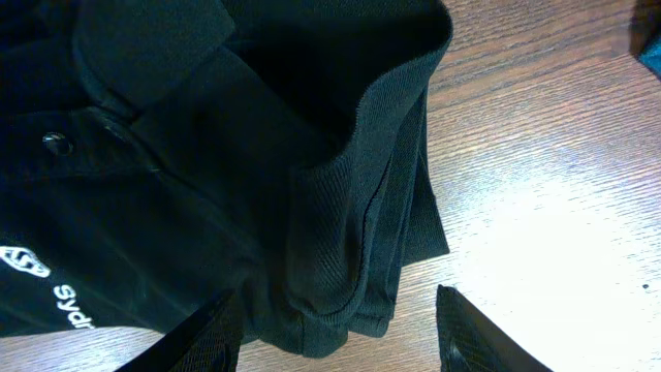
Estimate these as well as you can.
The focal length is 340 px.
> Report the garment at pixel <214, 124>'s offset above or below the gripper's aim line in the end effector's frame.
Up by 35 mm.
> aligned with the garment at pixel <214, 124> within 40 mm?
No.
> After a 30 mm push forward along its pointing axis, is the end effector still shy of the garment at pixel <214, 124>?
Yes.
